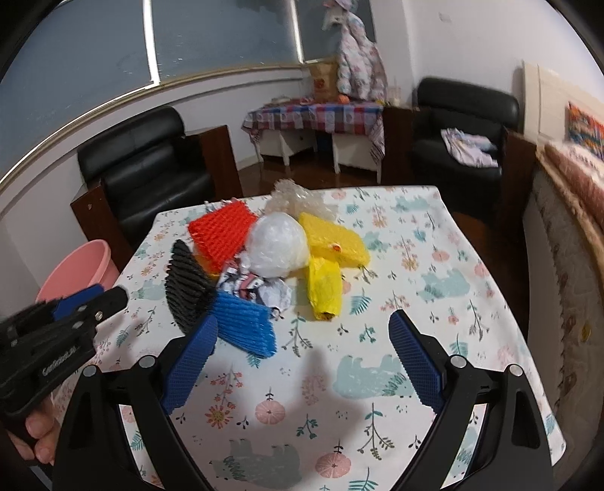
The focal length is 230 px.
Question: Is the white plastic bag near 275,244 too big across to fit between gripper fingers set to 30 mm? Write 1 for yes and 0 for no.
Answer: 1

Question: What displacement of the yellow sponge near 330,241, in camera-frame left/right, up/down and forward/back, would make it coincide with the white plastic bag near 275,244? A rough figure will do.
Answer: 50 mm left, 4 mm down and 27 mm back

